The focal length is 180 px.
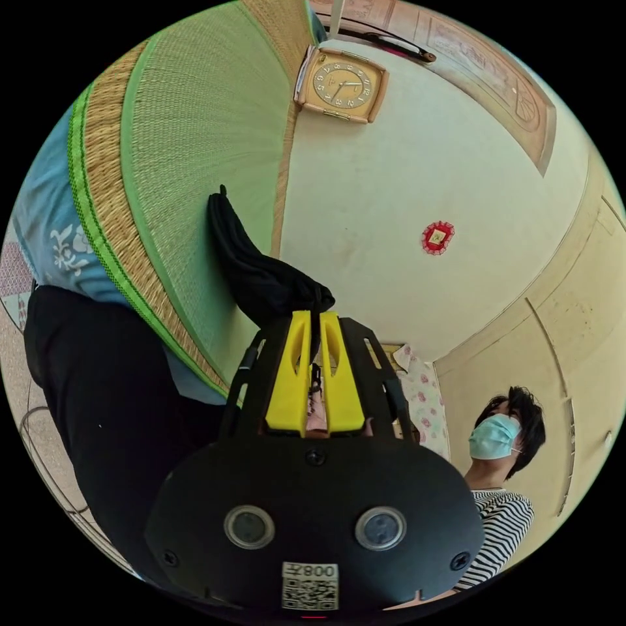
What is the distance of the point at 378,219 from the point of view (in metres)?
1.104

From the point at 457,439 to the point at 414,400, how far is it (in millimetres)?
1499

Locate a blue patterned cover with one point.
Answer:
(49,215)

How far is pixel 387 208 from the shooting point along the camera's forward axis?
1.032m

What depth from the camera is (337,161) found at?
32.12 inches

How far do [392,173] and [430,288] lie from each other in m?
1.169

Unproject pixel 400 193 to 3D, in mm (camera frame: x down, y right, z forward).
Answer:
(-797, 533, 937)

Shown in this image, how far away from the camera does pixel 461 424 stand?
2135 mm

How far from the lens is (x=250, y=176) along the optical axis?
0.417 metres

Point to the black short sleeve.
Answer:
[257,274]

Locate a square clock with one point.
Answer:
[340,85]

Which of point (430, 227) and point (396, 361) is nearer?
point (430, 227)

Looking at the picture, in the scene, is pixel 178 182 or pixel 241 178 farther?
pixel 241 178

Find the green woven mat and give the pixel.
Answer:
(195, 124)

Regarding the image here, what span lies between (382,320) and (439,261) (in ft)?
3.033

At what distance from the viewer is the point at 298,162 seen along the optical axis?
2.708 ft

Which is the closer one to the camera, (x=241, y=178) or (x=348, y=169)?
(x=241, y=178)

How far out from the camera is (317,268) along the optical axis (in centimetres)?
148.2

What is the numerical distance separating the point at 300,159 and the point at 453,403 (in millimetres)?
3832

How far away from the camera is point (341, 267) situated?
4.811ft

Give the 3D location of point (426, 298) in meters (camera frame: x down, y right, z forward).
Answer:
(-0.209, 1.156, 1.714)
